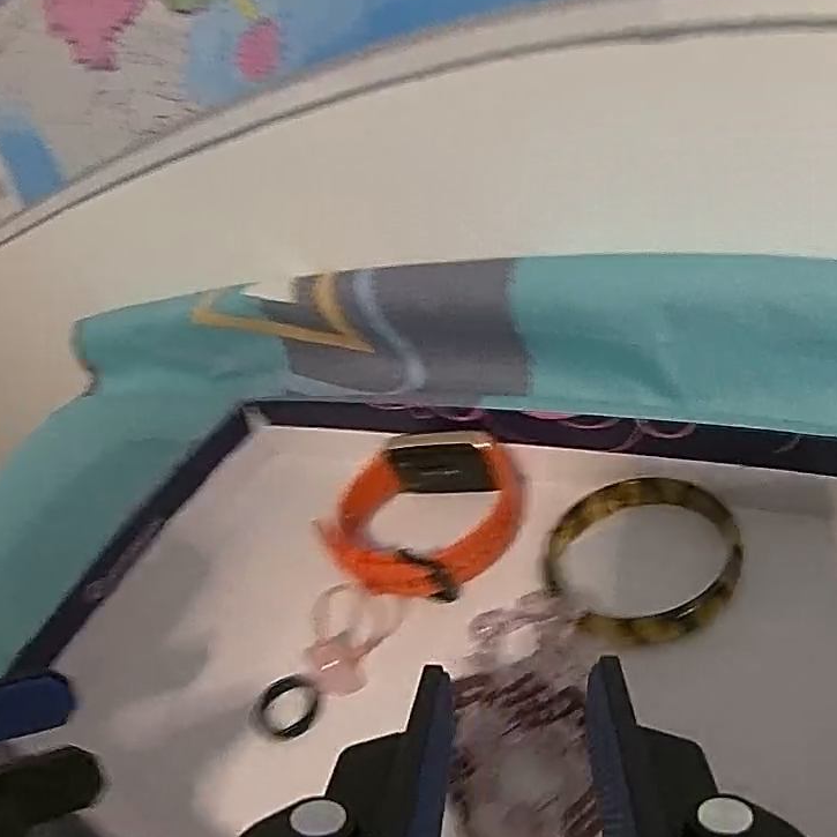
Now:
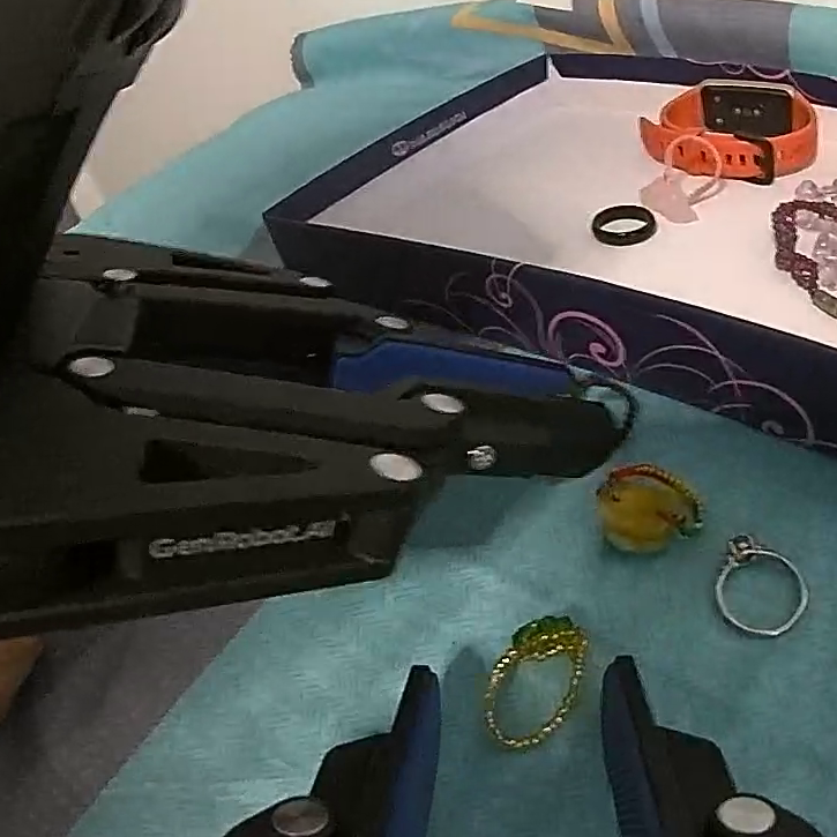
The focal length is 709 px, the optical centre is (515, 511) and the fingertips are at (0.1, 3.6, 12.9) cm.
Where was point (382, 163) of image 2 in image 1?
[78, 616]
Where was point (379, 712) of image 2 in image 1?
out of view
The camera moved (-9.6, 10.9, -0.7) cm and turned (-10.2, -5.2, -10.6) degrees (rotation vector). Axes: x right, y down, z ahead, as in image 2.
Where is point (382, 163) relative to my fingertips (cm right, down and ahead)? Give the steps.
Match in image 1: (78, 616)
Lens distortion: too large to triangulate
Estimated depth ≈ 26.3 cm
Right of the camera ≈ -5.5 cm
Down from the camera ≈ -14.3 cm
Offset = (right, down, depth) - fingertips = (-5.5, -14.3, 26.3) - (0.1, 3.6, 12.9) = (-5.6, -17.9, 13.4) cm
Between the fingers? no
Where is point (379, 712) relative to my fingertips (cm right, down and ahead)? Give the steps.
Match in image 1: out of view, so can't triangulate
Estimated depth ≈ 13.6 cm
Right of the camera ≈ -2.7 cm
Down from the camera ≈ 4.0 cm
Offset = (right, down, depth) - fingertips = (-2.7, 4.0, 13.6) - (0.1, 3.6, 12.9) = (-2.8, 0.4, 0.7) cm
Between the fingers? maybe
